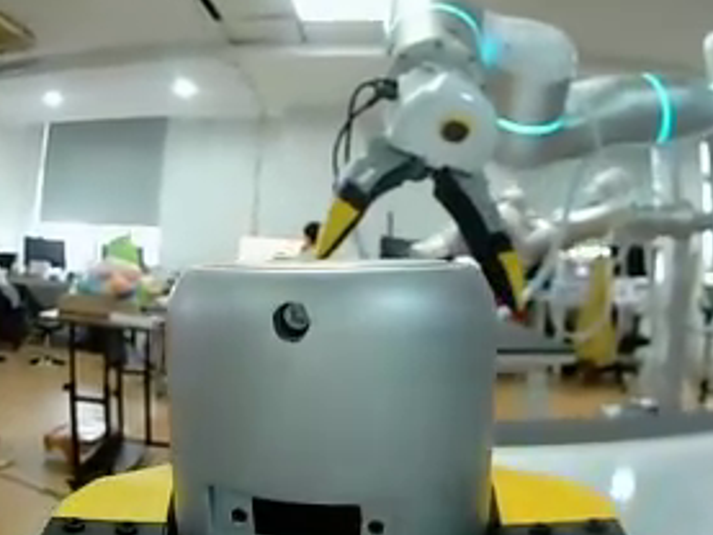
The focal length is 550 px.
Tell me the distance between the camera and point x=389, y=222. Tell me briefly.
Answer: About 462 cm from the camera.
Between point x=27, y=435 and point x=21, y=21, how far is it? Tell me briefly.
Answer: Close to 279 cm.
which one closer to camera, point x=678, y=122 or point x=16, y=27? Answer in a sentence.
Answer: I'd say point x=678, y=122.
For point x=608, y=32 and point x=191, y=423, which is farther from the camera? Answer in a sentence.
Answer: I'd go with point x=608, y=32.
